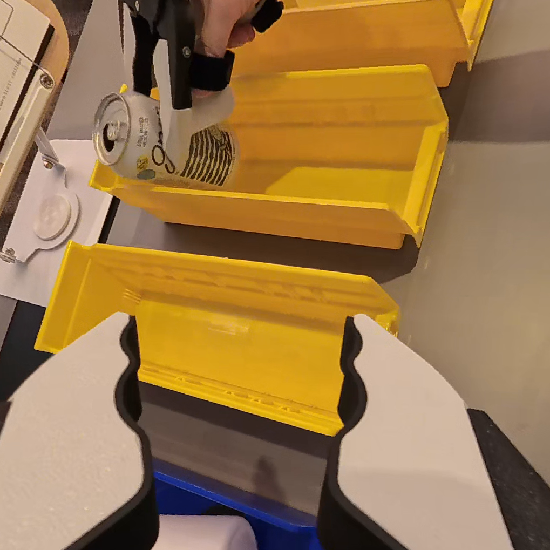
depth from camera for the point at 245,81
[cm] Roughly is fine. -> 39
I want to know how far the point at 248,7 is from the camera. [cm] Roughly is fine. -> 32
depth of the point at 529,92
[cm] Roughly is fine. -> 41
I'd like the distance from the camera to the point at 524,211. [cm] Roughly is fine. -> 38
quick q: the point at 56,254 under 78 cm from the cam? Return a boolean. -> true
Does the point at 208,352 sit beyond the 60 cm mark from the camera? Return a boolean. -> false
